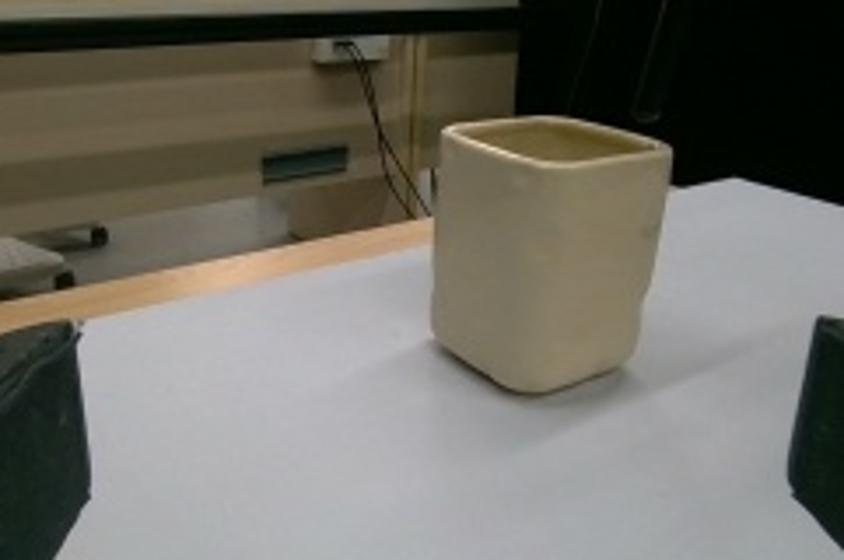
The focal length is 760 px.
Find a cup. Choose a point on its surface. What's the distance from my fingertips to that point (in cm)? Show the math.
Where the fingertips would meet: at (420, 354), depth ≈ 11.4 cm
Cup: at (548, 250), depth ≈ 30.2 cm
Forward = object depth - fingertip depth = 30.2 - 11.4 = 18.8 cm
Right of the fingertips ≈ 6.7 cm
Down from the fingertips ≈ -2.9 cm
Total distance = sqrt(forward^2 + right^2 + down^2) = sqrt(18.8^2 + 6.7^2 + (-2.9)^2) = 20.2 cm
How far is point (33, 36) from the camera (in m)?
0.970
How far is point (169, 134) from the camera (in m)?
1.442
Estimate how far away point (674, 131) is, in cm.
130.8
